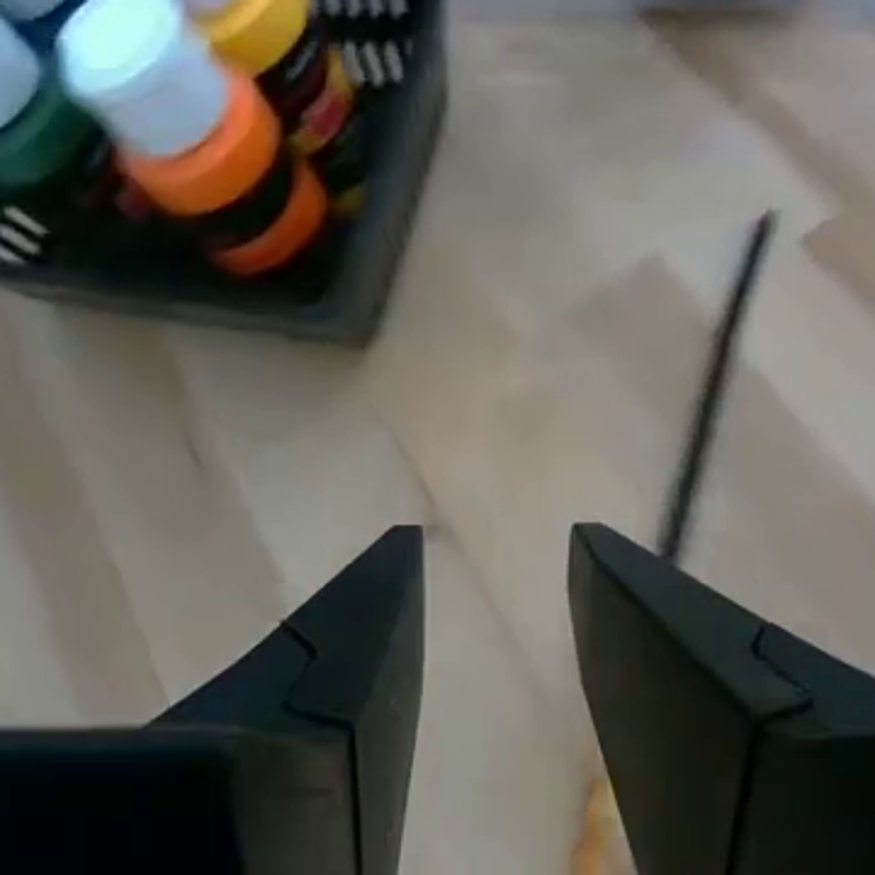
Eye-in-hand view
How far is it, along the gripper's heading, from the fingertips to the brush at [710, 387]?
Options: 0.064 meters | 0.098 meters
0.098 meters
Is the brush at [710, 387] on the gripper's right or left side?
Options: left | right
right
